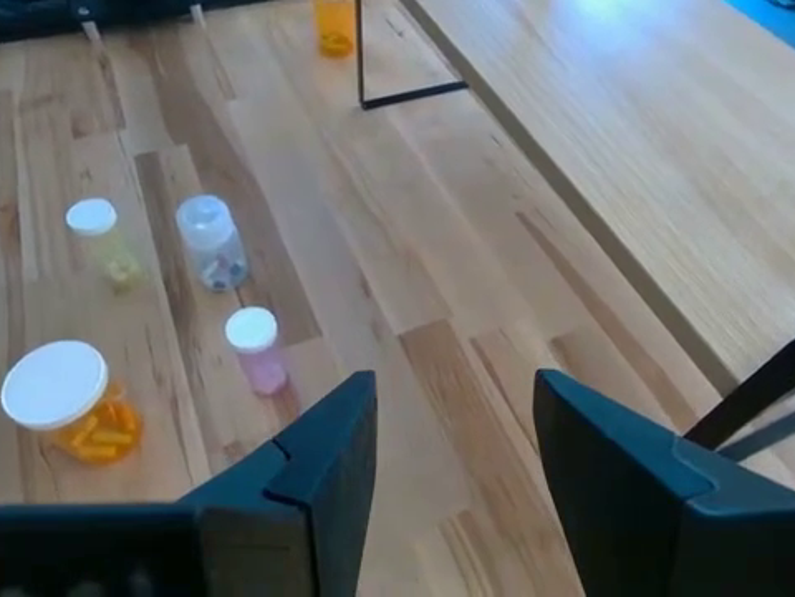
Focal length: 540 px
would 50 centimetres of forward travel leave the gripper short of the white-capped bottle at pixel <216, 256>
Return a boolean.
false
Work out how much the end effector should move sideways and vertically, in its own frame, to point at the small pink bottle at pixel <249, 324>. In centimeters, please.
left: 9.8, down: 5.6
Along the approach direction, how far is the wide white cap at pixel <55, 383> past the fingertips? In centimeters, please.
12.8
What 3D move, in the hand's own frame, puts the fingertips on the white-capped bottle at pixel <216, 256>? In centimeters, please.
left: 13.7, down: 3.7, forward: 23.5
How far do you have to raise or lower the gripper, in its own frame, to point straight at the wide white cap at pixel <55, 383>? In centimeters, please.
down: 7.0
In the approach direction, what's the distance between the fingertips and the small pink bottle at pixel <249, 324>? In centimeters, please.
16.7
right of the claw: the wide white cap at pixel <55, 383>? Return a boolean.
false
